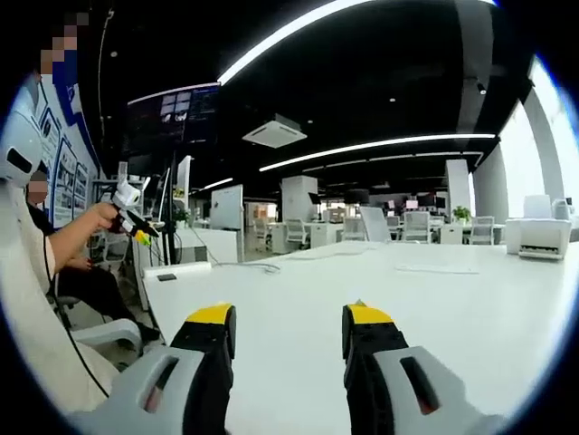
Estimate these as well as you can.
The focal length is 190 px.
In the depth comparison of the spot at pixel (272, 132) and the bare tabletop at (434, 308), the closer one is the bare tabletop at (434, 308).
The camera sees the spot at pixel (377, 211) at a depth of 1.6 m.
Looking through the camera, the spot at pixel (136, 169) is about 0.9 m away.
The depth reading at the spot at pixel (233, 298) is 0.3 m.
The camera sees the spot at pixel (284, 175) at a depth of 5.1 m.
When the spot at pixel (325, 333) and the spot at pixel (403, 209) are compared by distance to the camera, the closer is the spot at pixel (325, 333).
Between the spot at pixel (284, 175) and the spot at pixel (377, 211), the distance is 3.8 m.
